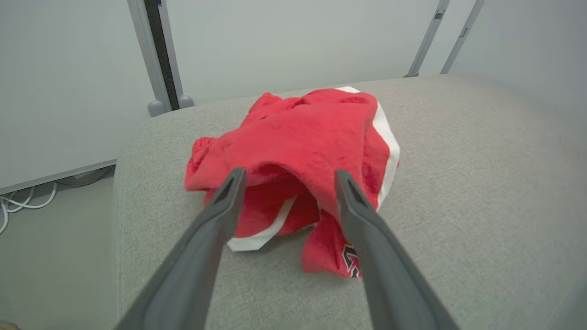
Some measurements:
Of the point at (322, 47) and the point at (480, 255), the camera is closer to the point at (480, 255).
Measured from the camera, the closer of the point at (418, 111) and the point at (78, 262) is the point at (418, 111).
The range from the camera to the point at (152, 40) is 53.2 cm.
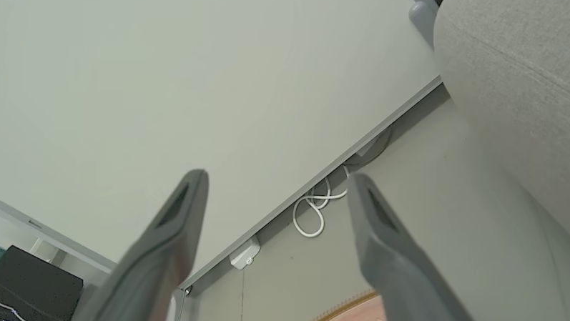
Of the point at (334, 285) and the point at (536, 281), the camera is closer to the point at (536, 281).
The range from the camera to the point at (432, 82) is 77.4 cm.
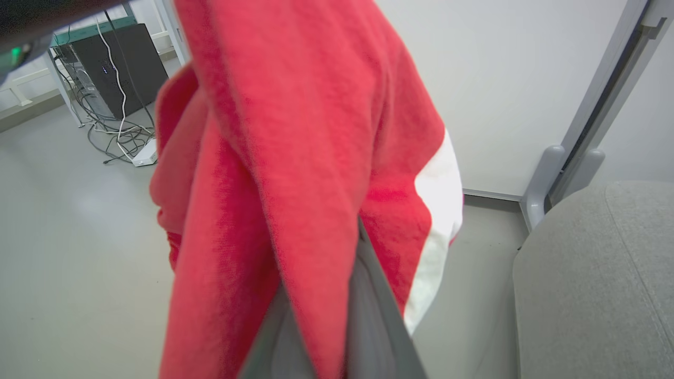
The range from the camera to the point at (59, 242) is 80.7 cm.
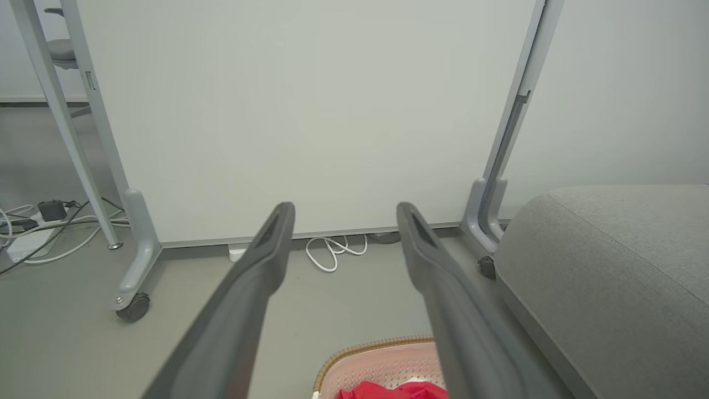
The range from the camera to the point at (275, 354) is 56.3 cm.
